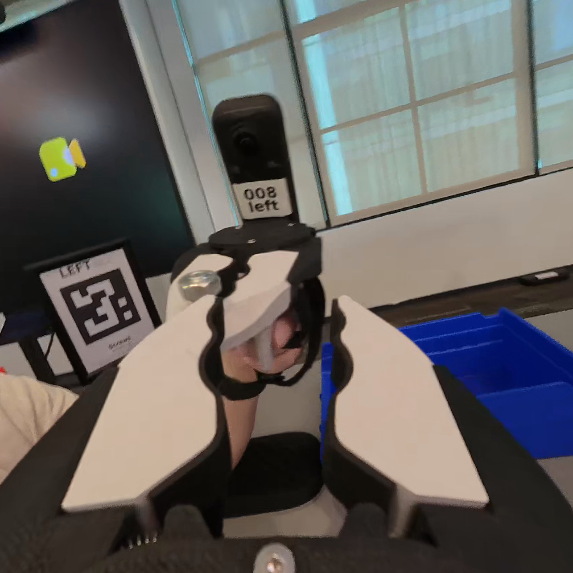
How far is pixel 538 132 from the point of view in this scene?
268.9 cm

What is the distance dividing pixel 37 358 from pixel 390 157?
2.647 m

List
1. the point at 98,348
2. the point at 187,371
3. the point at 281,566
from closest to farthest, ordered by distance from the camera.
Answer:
the point at 281,566
the point at 187,371
the point at 98,348

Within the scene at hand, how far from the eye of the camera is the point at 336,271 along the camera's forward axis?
9.732 feet

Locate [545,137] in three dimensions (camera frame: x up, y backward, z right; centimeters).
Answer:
(104.1, -269.8, 183.4)

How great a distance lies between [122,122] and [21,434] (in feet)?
4.278

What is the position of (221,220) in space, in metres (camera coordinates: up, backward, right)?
(0.515, -2.945, -0.532)

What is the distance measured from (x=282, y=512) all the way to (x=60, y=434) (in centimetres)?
40.7

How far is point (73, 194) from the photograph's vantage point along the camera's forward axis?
4.793ft

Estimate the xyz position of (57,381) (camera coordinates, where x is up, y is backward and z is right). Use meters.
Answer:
(-0.514, -1.846, -1.224)

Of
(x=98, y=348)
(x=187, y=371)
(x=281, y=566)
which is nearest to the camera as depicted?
(x=281, y=566)

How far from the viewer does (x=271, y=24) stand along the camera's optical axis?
105.07 inches

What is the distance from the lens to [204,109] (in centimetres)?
281.2

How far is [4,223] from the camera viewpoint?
1.517 m

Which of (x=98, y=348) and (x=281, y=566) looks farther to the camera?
(x=98, y=348)

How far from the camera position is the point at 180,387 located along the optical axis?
0.084 metres

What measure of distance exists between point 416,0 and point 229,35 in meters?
1.275

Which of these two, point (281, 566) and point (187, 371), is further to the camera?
point (187, 371)

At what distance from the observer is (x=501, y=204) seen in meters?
2.755

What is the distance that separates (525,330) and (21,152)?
1756mm

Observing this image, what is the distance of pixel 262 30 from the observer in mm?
2682
